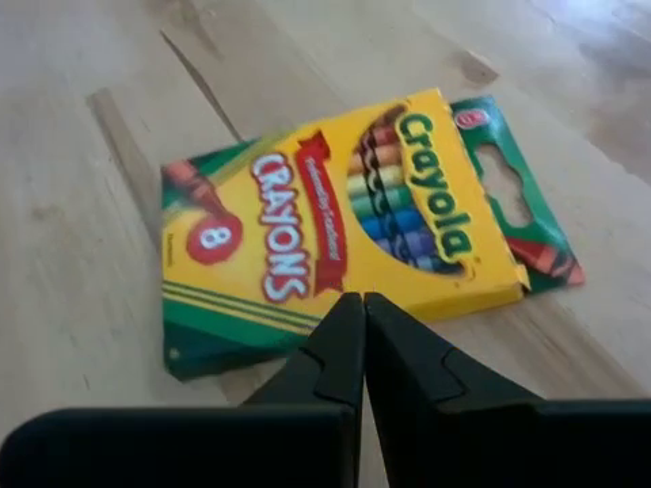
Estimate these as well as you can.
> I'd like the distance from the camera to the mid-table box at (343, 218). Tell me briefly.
The mid-table box at (343, 218) sits about 0.126 meters away.
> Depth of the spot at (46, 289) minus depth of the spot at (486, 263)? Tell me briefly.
0.037 meters behind.
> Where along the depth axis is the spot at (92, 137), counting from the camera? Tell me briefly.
Maybe 0.180 meters.
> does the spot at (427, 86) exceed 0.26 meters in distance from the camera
no
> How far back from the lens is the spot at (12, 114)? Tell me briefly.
Close to 0.199 meters.
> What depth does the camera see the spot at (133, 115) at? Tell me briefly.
It's 0.181 meters away.
